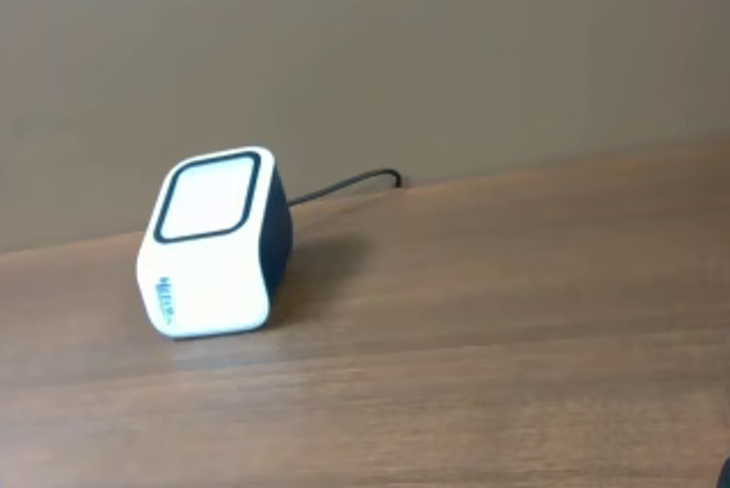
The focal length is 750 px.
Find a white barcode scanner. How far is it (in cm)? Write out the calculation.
Pixel: (218, 232)
Edge pixels: (141, 253), (291, 233)
Size in the image = sqrt((291 - 141)^2 + (253 - 233)^2) = 151 px
Actual size: about 10.4 cm
Distance from the camera = focal length * actual size / size in the image = 750 * 10.4 / 151 = 51.7 cm
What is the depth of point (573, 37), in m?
0.558
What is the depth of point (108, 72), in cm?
63.3
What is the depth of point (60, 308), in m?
0.606
